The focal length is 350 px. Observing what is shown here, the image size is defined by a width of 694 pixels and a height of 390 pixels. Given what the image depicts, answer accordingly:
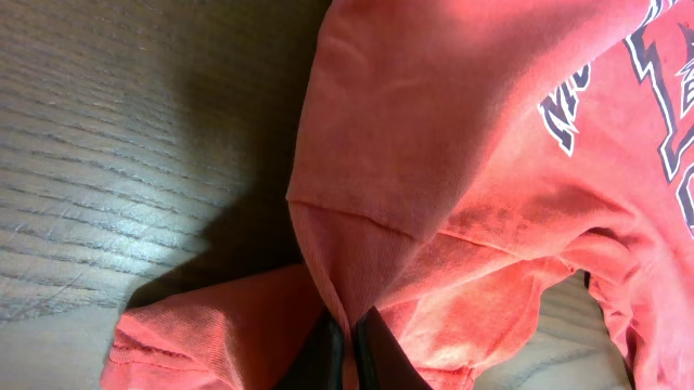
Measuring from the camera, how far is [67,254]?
12.8cm

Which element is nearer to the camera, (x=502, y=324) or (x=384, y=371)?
(x=384, y=371)

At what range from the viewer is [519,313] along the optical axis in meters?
0.197

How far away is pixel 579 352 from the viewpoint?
9.96 inches

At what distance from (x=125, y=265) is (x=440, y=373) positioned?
16.9 cm

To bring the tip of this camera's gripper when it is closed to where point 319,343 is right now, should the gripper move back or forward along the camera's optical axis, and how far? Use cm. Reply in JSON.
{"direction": "back", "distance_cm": 2.6}

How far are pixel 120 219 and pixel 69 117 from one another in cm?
3.9

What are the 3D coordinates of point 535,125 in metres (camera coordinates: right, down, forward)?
(0.083, -0.031, 0.156)

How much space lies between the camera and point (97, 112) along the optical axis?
0.121 meters

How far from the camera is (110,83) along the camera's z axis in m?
0.120

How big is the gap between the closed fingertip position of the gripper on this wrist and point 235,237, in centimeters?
7.2

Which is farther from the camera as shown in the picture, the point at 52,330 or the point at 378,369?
the point at 52,330

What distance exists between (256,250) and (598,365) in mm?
277

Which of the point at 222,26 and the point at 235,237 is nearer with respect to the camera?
the point at 222,26

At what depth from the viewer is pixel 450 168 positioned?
0.129m

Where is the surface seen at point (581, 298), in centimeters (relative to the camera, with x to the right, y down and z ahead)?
(15.9, 7.0, 23.8)

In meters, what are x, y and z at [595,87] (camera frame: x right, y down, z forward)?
(0.120, -0.053, 0.170)

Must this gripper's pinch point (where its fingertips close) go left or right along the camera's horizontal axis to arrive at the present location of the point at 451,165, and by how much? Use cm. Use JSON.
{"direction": "right", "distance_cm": 3.8}

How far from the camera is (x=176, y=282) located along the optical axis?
14.4 centimetres

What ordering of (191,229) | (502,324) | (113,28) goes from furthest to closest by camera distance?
(502,324), (191,229), (113,28)

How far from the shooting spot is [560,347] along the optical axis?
0.798 feet

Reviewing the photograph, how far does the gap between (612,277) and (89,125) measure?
287mm

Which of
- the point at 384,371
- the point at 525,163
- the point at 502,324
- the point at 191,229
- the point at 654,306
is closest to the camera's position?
the point at 384,371

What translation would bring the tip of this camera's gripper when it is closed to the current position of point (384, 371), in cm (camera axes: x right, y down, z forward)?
(0.7, -0.4, -3.5)

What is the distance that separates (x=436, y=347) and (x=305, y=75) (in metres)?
0.151

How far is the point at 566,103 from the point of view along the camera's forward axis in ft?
0.532
